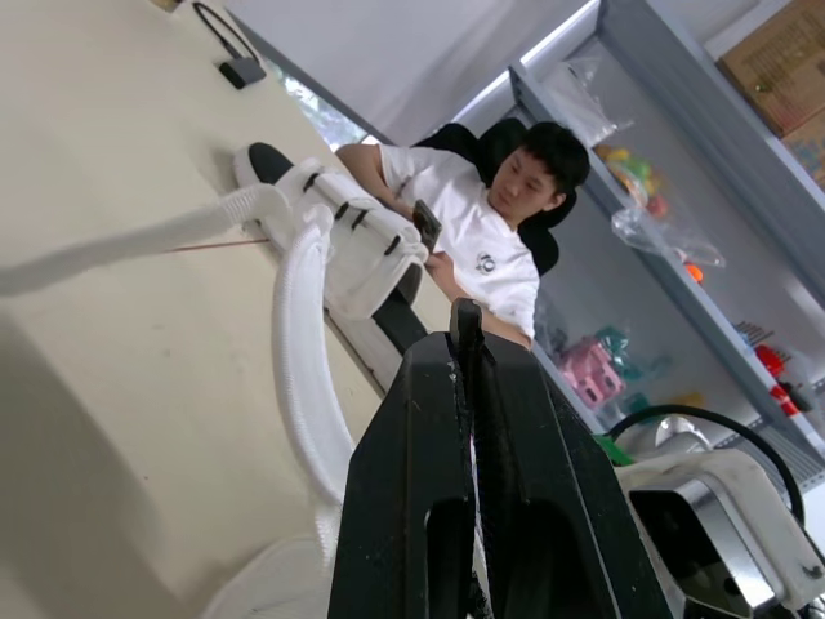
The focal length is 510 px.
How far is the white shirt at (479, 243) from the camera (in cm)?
123.0
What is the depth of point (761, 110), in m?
1.311
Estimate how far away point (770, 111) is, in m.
1.301
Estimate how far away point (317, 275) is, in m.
0.136
